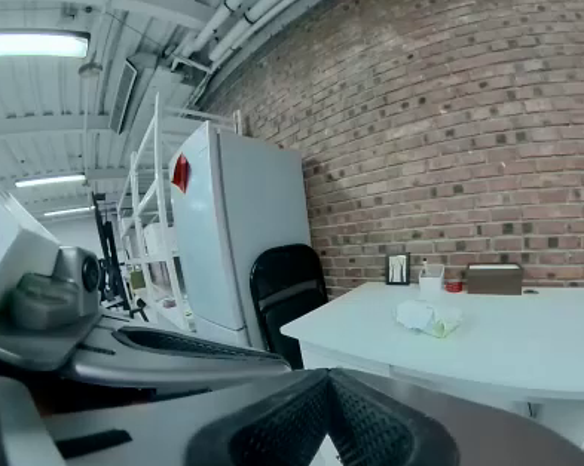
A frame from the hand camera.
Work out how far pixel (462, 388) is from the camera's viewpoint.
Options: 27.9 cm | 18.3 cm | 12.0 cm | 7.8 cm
27.9 cm
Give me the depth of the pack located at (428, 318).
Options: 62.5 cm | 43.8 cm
43.8 cm
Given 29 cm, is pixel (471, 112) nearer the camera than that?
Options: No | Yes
No
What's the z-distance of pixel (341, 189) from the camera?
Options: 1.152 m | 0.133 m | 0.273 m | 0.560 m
1.152 m
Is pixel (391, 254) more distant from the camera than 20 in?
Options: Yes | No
Yes
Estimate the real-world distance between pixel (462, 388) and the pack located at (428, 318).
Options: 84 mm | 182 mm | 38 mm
182 mm
